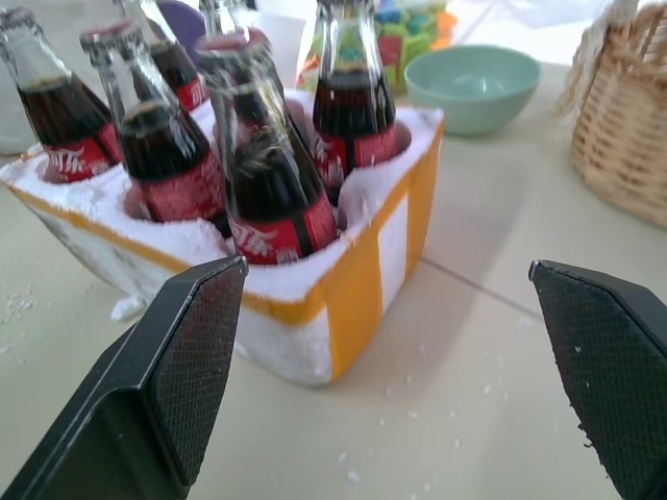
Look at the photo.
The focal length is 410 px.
Query: The surface at x=526, y=59 to the surface at x=595, y=84, how far, in centimetres? Digits only.
Result: 12.4
Query: Okay, the surface at x=362, y=369 versus the surface at x=171, y=97: which one's closer to the camera?
Result: surface at x=171, y=97
Query: For the surface at x=583, y=102 and the surface at x=179, y=107, whose distance to the camera is larger?
Result: surface at x=583, y=102
